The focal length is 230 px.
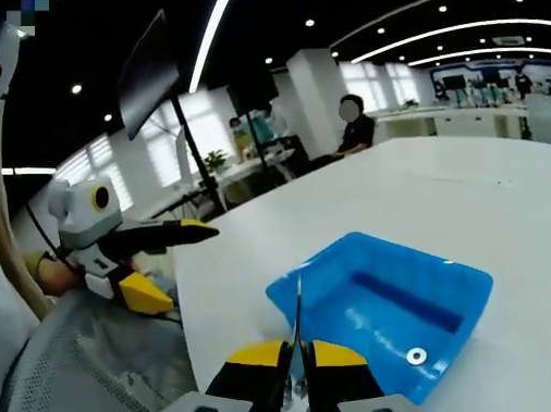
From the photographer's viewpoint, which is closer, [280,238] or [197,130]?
[280,238]

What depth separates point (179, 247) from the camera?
0.614 metres

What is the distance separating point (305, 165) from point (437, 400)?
246.0cm

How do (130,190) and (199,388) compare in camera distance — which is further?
(130,190)

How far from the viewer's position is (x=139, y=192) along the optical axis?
147.02 inches

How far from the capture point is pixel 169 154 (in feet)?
12.649

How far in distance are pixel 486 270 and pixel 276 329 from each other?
0.244 meters

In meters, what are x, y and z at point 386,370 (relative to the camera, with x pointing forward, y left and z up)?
(0.127, -0.082, -0.124)

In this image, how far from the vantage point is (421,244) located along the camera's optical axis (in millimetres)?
256

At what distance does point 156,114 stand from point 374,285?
4571 mm

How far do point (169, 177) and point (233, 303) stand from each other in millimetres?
4131

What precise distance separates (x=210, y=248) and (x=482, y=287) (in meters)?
0.502

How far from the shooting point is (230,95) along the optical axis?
6.248 ft

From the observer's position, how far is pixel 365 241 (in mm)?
224

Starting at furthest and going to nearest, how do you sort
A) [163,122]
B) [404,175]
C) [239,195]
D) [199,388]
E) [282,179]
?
[163,122] > [239,195] > [282,179] > [404,175] > [199,388]

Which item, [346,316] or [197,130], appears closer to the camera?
[346,316]

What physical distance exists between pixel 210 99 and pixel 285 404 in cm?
462.7

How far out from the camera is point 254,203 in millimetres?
740

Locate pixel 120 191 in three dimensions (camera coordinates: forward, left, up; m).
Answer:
(3.596, 2.898, 0.335)

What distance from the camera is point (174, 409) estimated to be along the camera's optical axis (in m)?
0.041

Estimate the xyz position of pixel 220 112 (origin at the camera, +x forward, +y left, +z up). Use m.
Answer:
(4.075, 1.066, 1.799)

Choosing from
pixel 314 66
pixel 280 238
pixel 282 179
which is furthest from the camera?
pixel 314 66

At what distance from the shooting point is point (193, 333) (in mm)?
251
